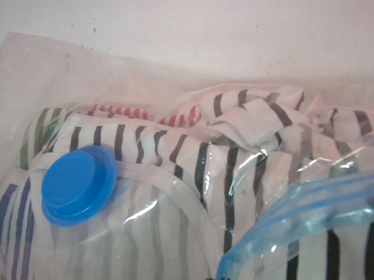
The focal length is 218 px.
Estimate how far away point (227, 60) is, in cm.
24.2
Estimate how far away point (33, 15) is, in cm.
26.5
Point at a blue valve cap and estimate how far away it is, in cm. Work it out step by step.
Pixel: (78, 184)
Edge pixels: (66, 154), (91, 217)
Size in the image = sqrt((91 - 66)^2 + (217 - 154)^2) = 68 px
Physical size ≈ 4.3 cm
Depth = focal length * physical size / size in the image = 218 * 4.3 / 68 = 13.8 cm
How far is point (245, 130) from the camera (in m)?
0.143
